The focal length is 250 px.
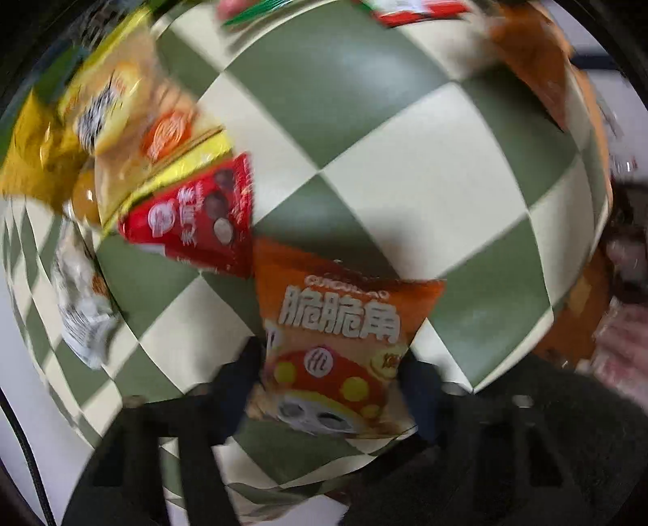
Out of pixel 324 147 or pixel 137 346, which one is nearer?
pixel 324 147

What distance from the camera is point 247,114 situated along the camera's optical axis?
0.297ft

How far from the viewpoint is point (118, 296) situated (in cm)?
11.9

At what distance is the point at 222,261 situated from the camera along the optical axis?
0.340ft

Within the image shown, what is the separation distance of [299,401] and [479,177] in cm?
12.7

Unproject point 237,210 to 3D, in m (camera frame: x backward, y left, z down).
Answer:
(-0.101, 0.039, -0.028)

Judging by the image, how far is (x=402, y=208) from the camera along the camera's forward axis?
10.0 cm

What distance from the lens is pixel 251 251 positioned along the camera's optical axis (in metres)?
0.105

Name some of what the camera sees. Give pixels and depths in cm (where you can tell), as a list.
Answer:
- orange corn-snack bag [336,344]
- checkered cloth [405,170]: 9.6 cm
- red packet [195,218]: 9.8 cm

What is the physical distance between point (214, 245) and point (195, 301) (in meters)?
0.038

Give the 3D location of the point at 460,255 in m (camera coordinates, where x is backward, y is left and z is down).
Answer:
(-0.103, -0.062, -0.009)

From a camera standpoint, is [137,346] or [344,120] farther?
[137,346]

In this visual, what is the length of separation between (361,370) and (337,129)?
9.7cm

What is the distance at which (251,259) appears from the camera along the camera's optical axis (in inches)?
4.16

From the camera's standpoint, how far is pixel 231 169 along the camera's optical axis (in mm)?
97

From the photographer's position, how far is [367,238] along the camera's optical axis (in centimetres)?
10.4

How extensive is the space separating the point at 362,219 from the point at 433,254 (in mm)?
35
